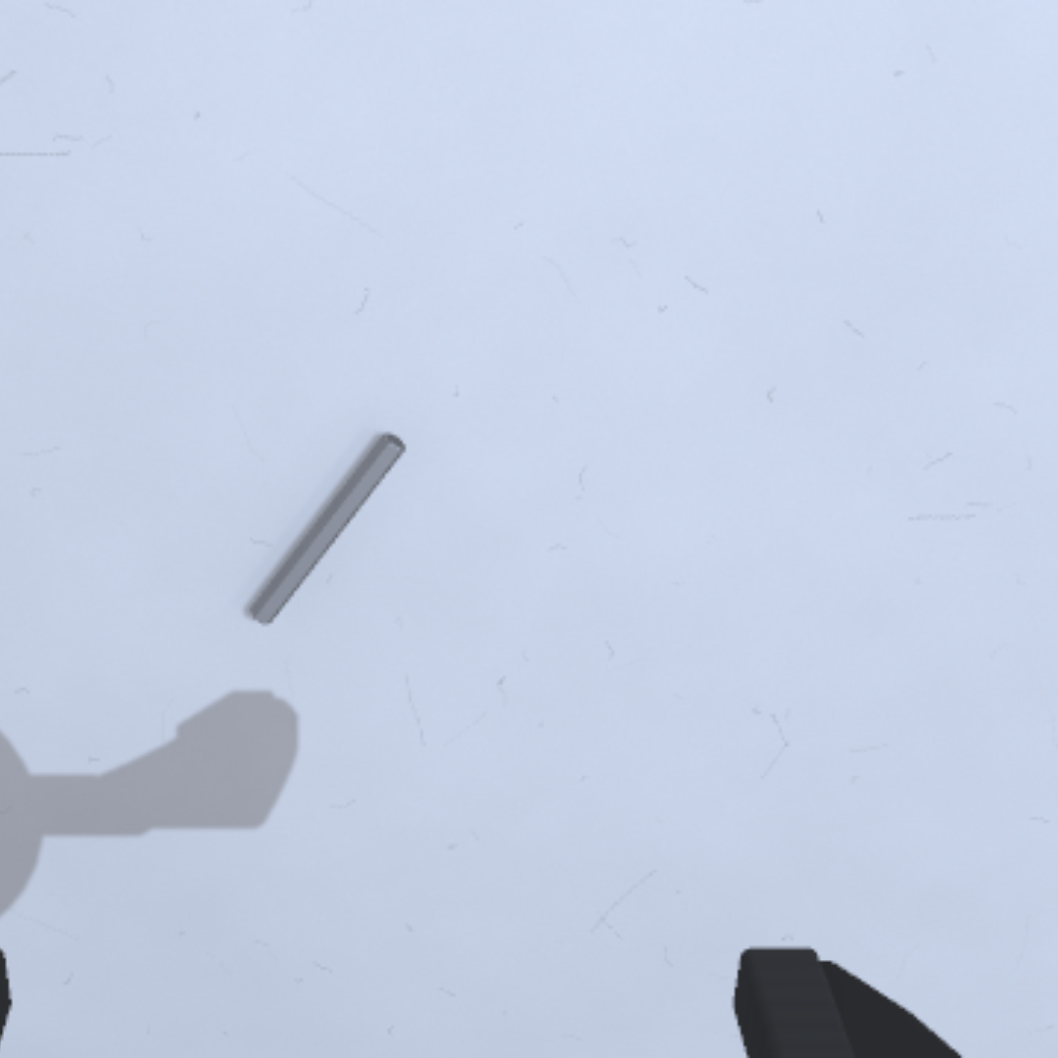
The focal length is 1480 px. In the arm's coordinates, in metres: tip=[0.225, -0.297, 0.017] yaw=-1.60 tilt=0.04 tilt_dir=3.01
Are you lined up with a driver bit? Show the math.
Driver bit: at (327, 527)
Spot straight below the gripper: (380, 471)
Gap right in the picture ≈ -0.010 m
Gap up in the picture ≈ -0.010 m
Picture right, in the arm's axes = (cos(yaw), sin(yaw)) = (cos(-1.60), sin(-1.60)) = (-0.029, -1.000)
Picture up, in the arm's axes = (-sin(yaw), cos(yaw)) = (1.000, -0.029)
Move = gap right · picture right + gap up · picture up = -0.010 · (-0.029, -1.000) + (-0.010) · (1.000, -0.029) = (-0.010, 0.010) m
Target = tip + move = (0.225, -0.297) + (-0.010, 0.010) = (0.215, -0.287) m
Distance to move = √((-0.010)² + 0.010²) = 0.014 m
Lined up (within 0.02 m)? 0.014 < 0.02, so yes
